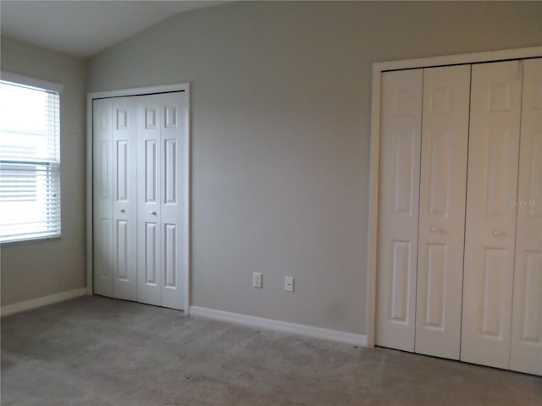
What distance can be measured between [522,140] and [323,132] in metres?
1.33

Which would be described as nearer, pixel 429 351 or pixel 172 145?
pixel 429 351

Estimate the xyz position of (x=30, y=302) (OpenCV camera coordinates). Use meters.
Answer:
(-2.24, 0.93, 3.72)

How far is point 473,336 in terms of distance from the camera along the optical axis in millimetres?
2707

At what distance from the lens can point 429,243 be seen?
2812 mm

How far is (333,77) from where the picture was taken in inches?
120

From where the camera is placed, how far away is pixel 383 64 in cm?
288

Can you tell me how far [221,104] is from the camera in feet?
11.4

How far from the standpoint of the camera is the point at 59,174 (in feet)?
13.0

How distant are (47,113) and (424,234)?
3.56 metres

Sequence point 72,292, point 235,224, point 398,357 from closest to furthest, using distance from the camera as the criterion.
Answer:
point 398,357 → point 235,224 → point 72,292

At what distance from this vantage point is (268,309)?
3.34 meters

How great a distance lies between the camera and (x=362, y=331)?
3.02 meters

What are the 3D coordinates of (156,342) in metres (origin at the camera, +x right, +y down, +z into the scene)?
(-0.86, 1.05, 2.99)

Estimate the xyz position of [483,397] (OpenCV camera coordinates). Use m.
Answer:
(1.22, 1.12, 2.31)

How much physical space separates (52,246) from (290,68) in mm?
2836

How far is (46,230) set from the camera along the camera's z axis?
387 centimetres

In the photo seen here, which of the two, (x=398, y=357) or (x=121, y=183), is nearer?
(x=398, y=357)

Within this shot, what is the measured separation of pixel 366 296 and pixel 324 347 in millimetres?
487

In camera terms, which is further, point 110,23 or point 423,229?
point 110,23

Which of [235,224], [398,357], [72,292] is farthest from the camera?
[72,292]

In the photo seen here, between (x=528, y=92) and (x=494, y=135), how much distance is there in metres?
0.32

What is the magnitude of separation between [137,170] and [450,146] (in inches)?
110
